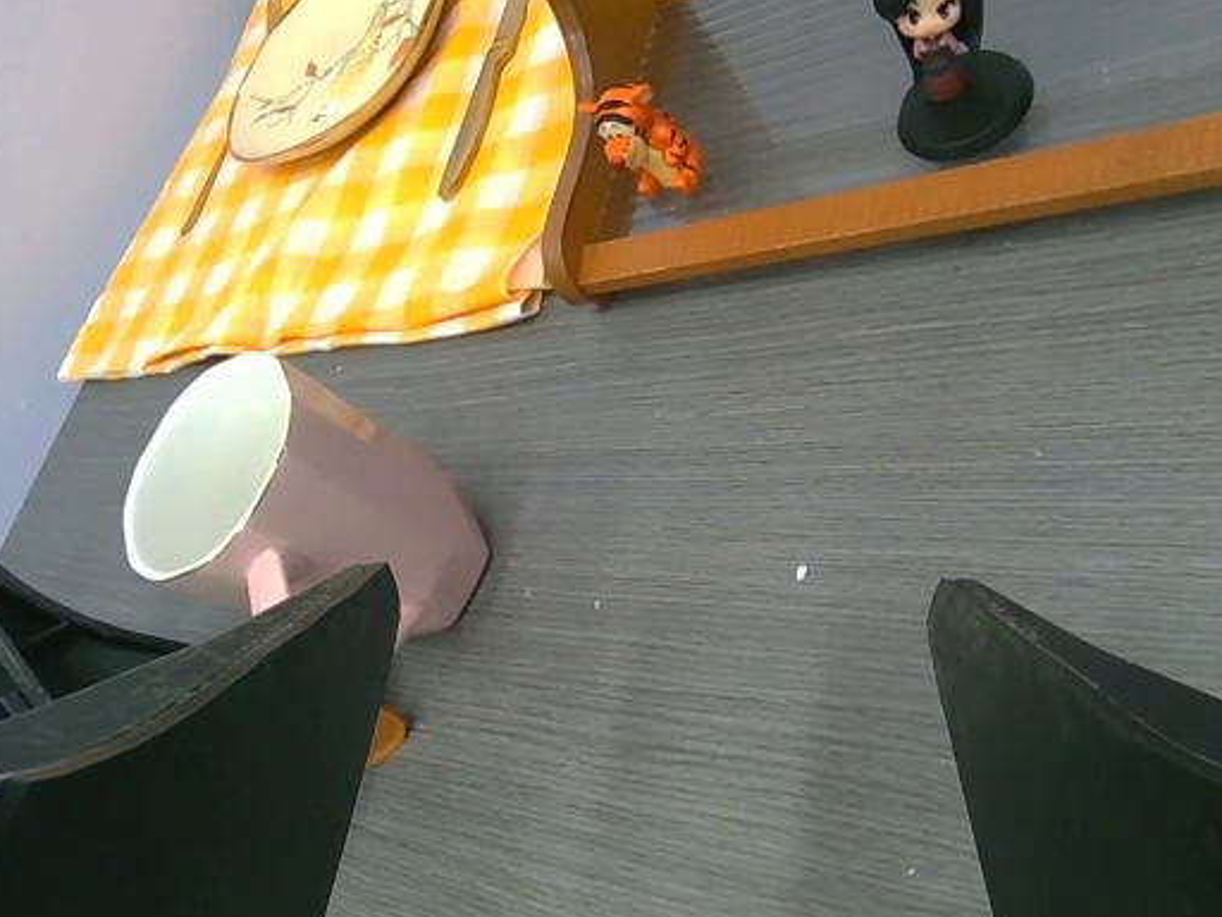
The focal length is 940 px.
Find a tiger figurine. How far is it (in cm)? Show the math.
Location: (647, 142)
Edge pixels: (604, 94), (684, 192)
Span in the image = √((684 - 604)² + (192 - 94)²) = 127 px
Physical span ≈ 4.8 cm
Distance = focal length × physical span / span in the image = 940 × 4.8 / 127 = 35.5 cm
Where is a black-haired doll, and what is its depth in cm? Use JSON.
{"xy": [970, 94], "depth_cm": 31.8}
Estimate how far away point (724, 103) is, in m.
0.41
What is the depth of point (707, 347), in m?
0.37
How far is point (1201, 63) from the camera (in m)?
0.30
